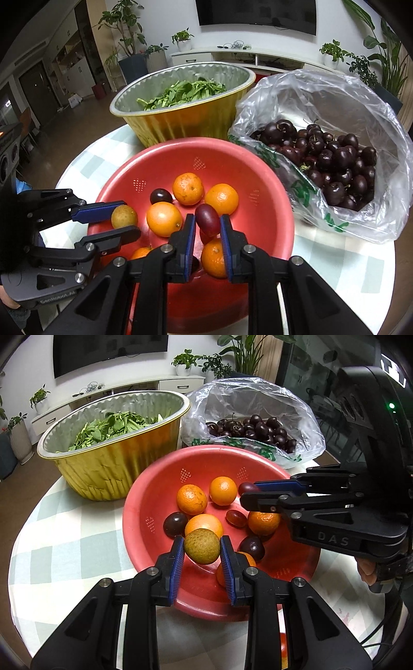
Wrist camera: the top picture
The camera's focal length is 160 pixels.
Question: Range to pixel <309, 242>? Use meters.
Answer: 0.145 meters.

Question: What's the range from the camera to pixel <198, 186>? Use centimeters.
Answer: 18.1 centimeters.

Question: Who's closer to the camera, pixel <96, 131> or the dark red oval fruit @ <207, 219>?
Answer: The dark red oval fruit @ <207, 219>.

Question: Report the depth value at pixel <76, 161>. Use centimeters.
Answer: 28.7 centimeters.

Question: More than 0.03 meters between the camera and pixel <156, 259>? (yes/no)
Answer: Yes.

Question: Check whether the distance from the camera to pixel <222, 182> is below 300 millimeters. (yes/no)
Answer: Yes.

